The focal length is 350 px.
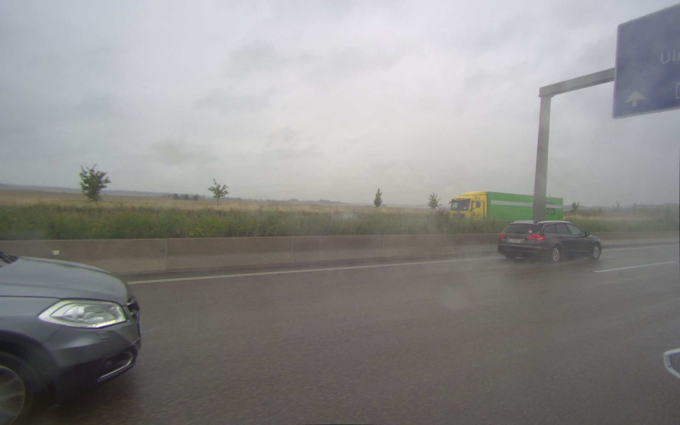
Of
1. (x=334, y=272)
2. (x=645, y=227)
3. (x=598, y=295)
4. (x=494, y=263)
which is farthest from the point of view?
(x=645, y=227)

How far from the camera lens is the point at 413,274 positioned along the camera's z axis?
864 centimetres

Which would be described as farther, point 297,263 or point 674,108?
point 674,108

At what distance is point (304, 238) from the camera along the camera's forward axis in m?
11.0

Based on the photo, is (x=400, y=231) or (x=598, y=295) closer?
(x=598, y=295)

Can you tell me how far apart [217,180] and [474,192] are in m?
25.5

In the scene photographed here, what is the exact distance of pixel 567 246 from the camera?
12708mm

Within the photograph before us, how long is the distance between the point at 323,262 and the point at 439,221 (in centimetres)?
608

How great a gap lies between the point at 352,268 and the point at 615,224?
2285 cm

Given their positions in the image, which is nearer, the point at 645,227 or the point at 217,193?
the point at 645,227

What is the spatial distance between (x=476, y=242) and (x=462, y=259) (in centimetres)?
73

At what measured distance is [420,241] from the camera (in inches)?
529

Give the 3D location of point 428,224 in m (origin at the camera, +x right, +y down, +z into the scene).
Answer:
(3.53, 0.37, 14.35)

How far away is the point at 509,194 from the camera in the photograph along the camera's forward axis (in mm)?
36168

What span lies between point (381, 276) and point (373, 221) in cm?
504

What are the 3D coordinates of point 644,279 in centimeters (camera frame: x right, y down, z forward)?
(724, 149, 836)

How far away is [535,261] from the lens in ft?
36.5

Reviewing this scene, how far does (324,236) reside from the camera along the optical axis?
1136 centimetres

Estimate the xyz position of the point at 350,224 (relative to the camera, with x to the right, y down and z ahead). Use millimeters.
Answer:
(269, 301, 12416)

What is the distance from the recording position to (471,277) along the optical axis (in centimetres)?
1133

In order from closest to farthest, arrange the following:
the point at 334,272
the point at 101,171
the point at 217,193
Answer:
the point at 334,272 → the point at 101,171 → the point at 217,193

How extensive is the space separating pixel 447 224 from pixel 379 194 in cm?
2926

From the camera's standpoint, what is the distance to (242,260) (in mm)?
9820
